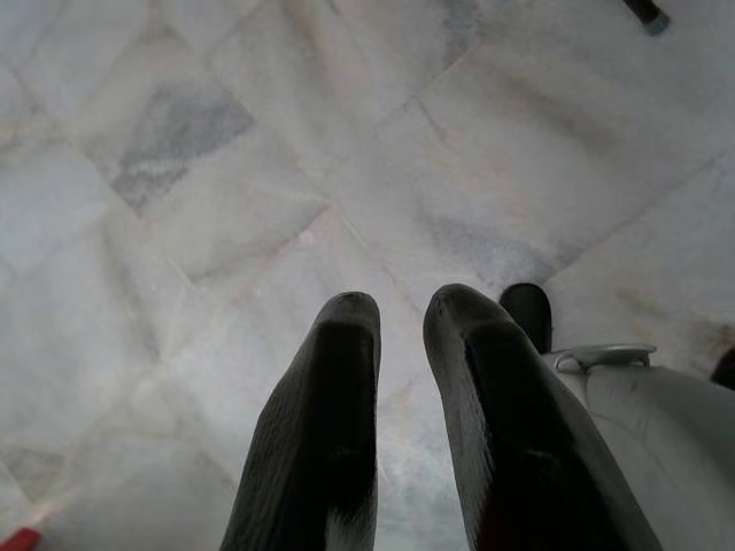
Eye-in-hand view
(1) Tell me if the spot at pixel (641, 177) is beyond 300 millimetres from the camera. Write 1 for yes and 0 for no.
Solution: 1
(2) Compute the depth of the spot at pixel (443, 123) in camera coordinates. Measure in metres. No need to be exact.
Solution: 0.67 metres
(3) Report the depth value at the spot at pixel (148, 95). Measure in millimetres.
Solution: 764 millimetres
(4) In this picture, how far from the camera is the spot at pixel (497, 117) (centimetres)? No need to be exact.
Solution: 66 centimetres
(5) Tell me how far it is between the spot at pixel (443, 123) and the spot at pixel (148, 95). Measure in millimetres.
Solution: 481 millimetres
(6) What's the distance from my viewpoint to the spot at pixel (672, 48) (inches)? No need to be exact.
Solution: 25 inches
